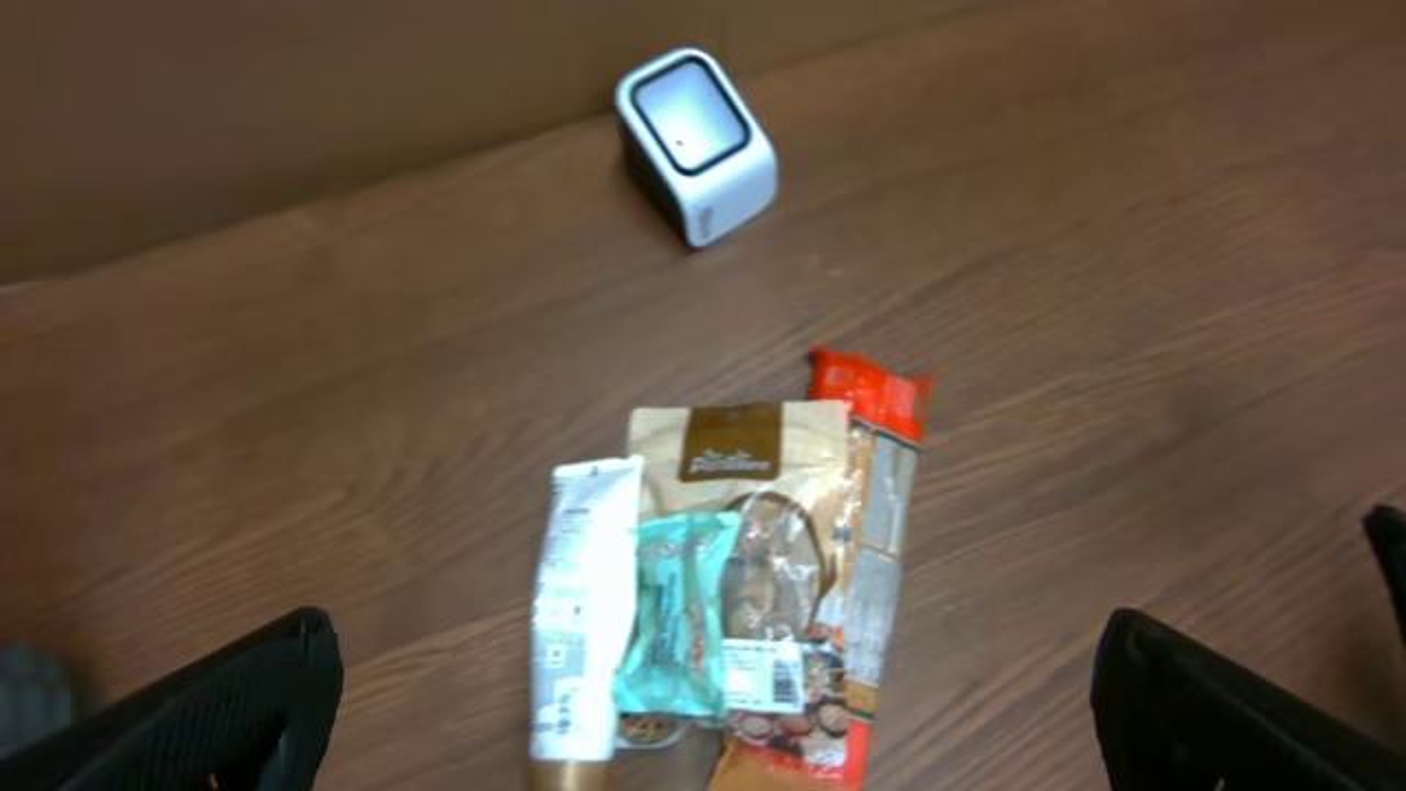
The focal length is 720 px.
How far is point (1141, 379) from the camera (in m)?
0.561
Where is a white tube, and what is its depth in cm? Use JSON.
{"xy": [587, 594], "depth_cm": 45.5}
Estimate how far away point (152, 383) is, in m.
0.539
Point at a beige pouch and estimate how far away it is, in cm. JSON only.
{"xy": [737, 449], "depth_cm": 49.6}
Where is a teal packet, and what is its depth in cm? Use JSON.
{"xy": [686, 616], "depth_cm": 44.3}
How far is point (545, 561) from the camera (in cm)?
46.7
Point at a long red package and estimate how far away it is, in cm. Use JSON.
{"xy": [882, 475], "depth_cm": 48.7}
